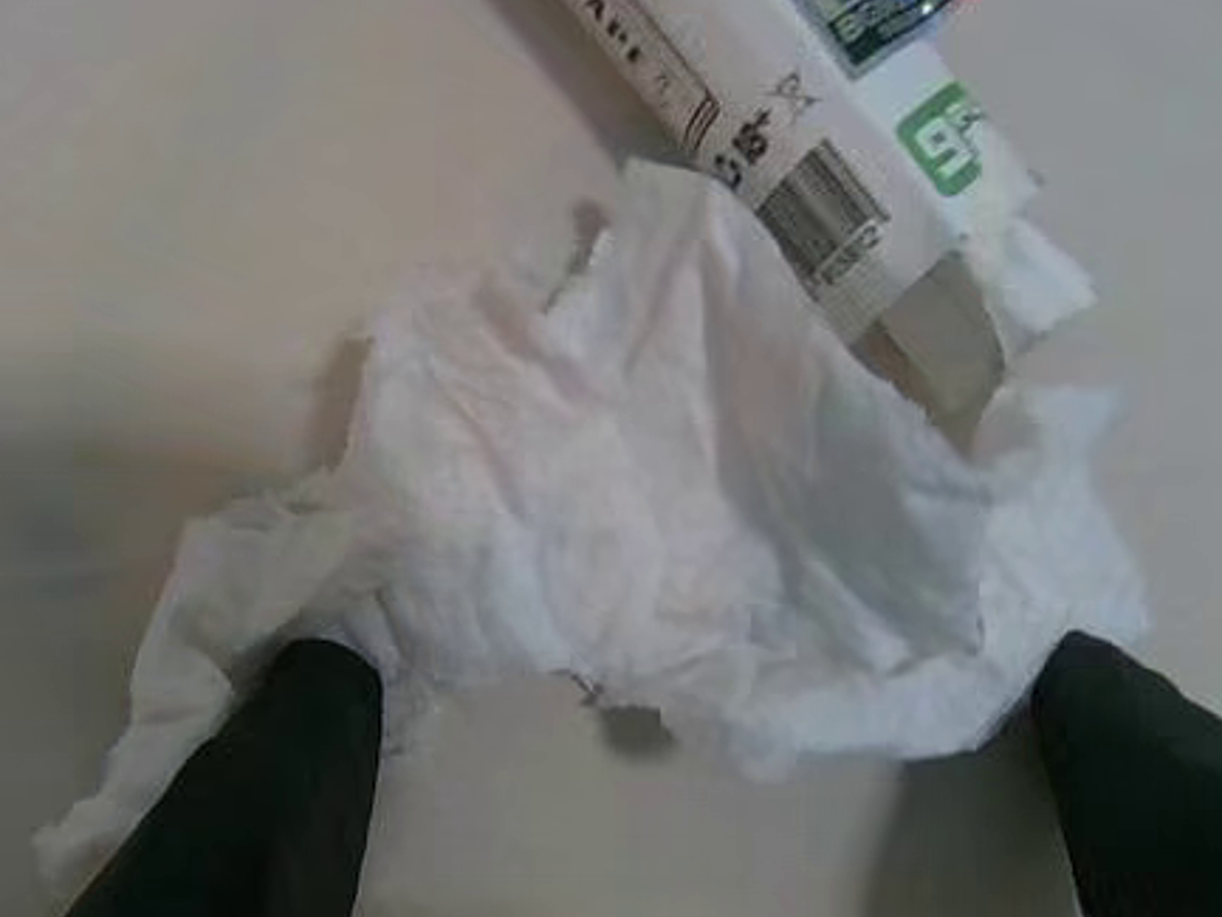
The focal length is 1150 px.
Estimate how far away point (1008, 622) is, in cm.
9.6
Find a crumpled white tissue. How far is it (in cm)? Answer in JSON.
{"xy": [647, 526], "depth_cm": 9.6}
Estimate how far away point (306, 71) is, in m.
0.098
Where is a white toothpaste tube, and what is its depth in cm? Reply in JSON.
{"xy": [670, 49], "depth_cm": 9.8}
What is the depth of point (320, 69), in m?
0.099
